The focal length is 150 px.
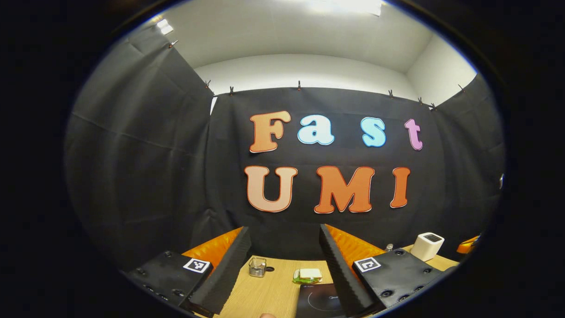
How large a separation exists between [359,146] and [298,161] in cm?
41.1

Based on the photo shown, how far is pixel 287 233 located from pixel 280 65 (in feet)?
6.351

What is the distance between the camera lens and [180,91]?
0.607 metres

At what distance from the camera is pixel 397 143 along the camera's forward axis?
2.624ft

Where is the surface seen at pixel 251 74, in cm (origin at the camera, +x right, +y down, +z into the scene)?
(-37.3, -116.0, 148.2)

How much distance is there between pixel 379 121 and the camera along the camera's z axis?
33.65 inches

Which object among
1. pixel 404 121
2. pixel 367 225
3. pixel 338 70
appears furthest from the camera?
pixel 338 70

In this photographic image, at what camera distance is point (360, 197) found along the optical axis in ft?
2.544

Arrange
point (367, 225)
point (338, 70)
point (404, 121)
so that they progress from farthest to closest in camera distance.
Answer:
point (338, 70) > point (404, 121) > point (367, 225)

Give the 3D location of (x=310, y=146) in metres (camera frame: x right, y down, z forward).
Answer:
(0.170, -0.088, 0.900)

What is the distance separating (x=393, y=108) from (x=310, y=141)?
793mm

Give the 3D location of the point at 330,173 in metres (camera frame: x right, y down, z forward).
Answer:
(0.285, 0.095, 0.835)

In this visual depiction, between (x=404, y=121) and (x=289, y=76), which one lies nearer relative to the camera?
(x=404, y=121)

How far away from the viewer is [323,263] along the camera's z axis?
25.09 inches

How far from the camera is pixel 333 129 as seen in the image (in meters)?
0.907

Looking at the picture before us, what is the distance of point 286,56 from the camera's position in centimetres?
151.9

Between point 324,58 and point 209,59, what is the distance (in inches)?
68.37

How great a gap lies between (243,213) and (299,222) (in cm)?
35.9

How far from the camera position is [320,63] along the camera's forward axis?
1.448m

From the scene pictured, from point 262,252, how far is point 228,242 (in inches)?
37.04

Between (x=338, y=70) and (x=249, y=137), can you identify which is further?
(x=338, y=70)

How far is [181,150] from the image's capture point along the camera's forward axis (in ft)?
2.187

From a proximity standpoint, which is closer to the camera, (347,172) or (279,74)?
(347,172)
